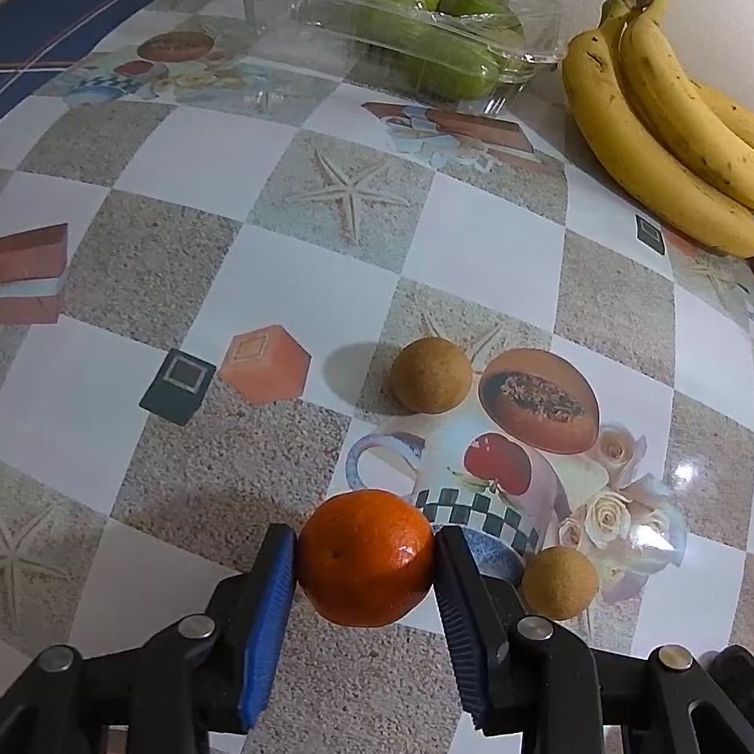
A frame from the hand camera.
For the orange at x=366, y=545, the width is 33 mm.
